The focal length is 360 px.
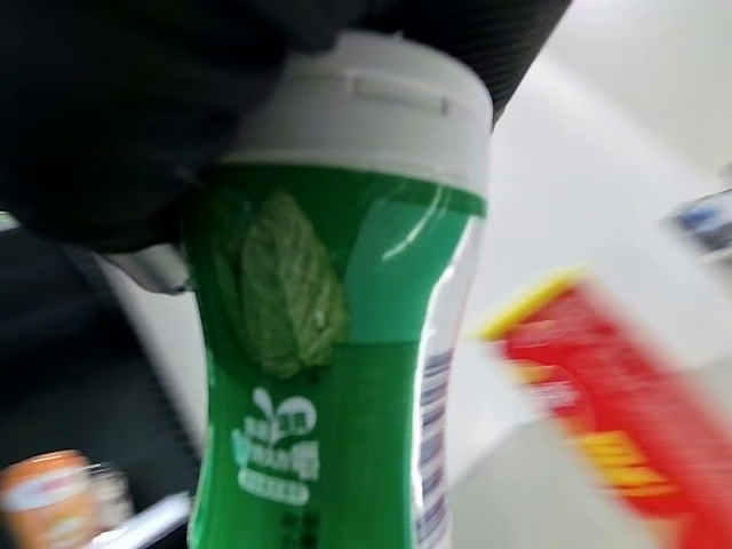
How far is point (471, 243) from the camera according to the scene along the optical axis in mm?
66

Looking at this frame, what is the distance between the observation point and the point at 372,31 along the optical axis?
0.055 m

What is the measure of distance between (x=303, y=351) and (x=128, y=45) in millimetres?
45

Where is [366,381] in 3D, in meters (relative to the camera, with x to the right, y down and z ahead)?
(0.003, 0.015, 0.059)

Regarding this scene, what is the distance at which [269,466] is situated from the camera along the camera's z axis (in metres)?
0.061

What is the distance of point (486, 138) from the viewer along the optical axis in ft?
0.222

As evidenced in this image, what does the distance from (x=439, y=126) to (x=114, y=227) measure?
56 millimetres

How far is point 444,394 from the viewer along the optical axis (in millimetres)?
72

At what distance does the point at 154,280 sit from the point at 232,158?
39mm

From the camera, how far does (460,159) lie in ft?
0.201

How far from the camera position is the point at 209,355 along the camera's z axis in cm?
6.5

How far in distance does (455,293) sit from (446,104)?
0.104 feet

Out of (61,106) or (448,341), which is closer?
(61,106)

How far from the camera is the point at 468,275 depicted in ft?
0.226

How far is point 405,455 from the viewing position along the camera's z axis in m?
0.062

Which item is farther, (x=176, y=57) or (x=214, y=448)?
(x=214, y=448)

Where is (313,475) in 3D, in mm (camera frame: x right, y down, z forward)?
(-6, 30, 59)

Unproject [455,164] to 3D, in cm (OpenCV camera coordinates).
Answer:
(1.8, -2.1, 6.1)

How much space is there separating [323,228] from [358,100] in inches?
0.77

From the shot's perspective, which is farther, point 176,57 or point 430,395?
point 430,395

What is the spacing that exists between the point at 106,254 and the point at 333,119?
50 mm
